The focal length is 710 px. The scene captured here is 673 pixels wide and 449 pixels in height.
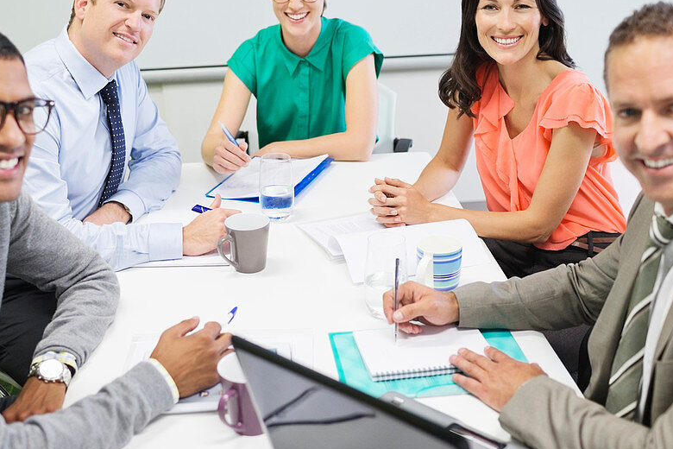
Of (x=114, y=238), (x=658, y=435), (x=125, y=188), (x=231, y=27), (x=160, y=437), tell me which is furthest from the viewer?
(x=231, y=27)

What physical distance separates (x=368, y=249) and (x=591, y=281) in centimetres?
42

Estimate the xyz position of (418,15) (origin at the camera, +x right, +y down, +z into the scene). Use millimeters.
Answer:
(425, -1091, 3685)

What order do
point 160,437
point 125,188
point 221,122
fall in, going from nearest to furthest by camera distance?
point 160,437
point 125,188
point 221,122

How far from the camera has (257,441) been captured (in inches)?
41.6

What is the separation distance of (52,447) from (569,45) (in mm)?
3537

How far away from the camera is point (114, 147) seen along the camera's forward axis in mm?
2048

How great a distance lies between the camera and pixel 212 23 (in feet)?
11.8

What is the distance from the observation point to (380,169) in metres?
2.36

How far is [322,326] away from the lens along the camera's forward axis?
135cm

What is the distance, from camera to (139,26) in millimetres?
1999

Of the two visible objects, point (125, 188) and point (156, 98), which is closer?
point (125, 188)

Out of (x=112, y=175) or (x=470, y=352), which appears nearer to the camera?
(x=470, y=352)

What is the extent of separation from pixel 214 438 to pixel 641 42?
817 mm

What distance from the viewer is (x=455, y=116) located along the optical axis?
225cm

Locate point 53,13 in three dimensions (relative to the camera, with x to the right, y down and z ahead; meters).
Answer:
(-1.42, -1.06, 3.51)

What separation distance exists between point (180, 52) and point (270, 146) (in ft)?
4.86

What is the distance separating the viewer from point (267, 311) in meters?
1.41

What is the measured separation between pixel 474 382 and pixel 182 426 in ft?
1.49

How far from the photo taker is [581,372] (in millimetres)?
1537

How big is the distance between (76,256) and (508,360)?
857mm

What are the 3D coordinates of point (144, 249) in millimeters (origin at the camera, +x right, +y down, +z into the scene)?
(-443, 56, 1644)
